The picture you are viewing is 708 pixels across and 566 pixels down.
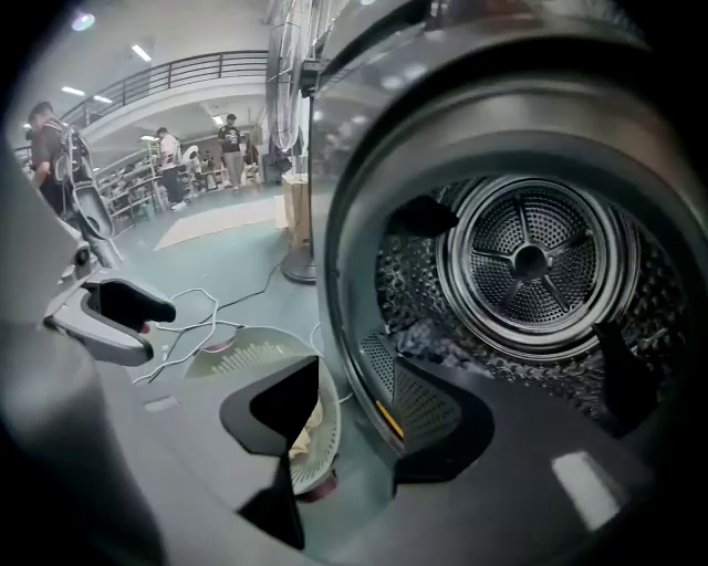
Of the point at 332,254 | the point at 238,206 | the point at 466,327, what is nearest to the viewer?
the point at 332,254

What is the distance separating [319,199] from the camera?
8.45 inches

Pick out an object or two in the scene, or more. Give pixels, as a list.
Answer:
- drum (532, 262)

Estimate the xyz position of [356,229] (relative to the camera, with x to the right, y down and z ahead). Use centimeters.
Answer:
(0.3, -5.3, 17.5)

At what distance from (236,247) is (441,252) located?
1412mm

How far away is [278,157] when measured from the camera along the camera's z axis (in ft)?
9.40

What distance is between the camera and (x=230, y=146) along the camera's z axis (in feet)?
8.29

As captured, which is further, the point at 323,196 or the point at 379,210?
the point at 323,196

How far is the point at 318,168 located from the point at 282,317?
0.68 m

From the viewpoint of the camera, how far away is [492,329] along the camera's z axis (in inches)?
17.31

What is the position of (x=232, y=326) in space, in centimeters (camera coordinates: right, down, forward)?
(-54.4, 21.7, 63.9)

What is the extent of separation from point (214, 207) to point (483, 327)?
3373 mm

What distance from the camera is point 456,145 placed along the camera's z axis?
6.6cm

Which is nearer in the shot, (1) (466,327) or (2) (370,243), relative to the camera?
(2) (370,243)

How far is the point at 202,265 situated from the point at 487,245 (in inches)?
61.99

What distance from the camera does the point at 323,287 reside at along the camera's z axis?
0.983 feet

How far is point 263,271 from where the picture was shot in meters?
0.96

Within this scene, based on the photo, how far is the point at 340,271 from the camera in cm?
24.2
